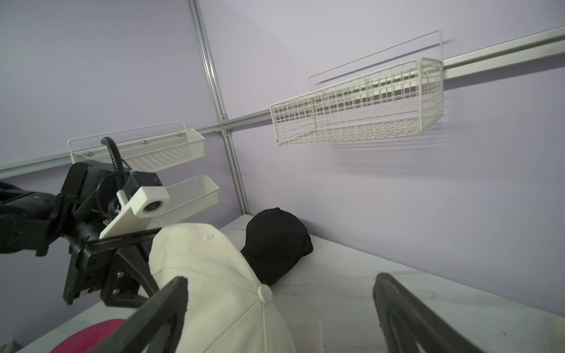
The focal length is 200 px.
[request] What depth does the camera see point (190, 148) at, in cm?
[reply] 65.3 cm
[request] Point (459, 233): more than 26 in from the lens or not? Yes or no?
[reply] No
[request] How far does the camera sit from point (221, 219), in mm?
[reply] 901 mm
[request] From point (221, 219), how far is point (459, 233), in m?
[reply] 0.805 m
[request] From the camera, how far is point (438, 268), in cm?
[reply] 43.7 cm
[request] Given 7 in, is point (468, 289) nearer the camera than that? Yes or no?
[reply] No
